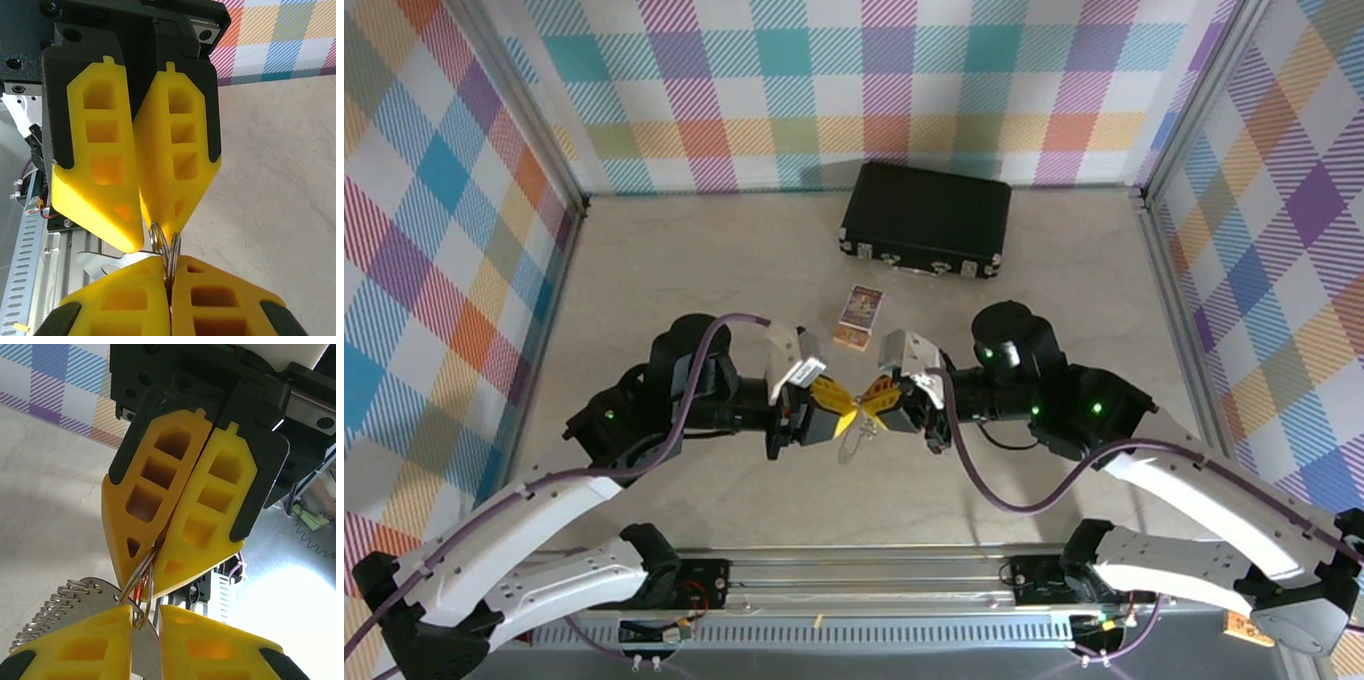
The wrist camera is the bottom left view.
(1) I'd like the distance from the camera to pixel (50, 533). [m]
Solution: About 0.456 m from the camera.
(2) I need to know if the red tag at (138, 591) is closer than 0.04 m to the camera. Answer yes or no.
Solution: no
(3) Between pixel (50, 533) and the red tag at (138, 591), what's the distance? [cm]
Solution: Around 40.9 cm.
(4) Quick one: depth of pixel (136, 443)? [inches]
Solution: Maybe 3.8 in.
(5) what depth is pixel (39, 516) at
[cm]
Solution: The camera is 47.1 cm from pixel (39, 516).
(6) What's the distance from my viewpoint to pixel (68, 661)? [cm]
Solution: 5.9 cm.
